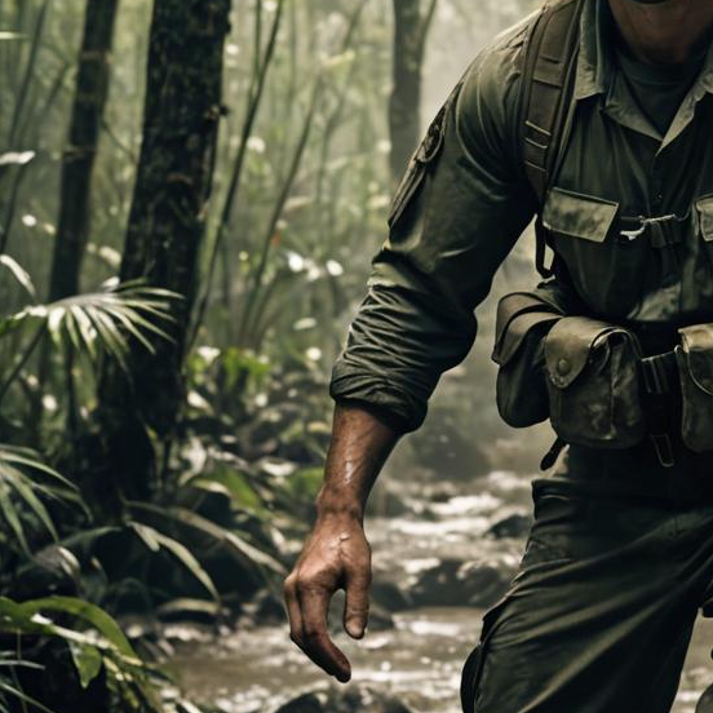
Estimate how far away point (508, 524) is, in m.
9.000
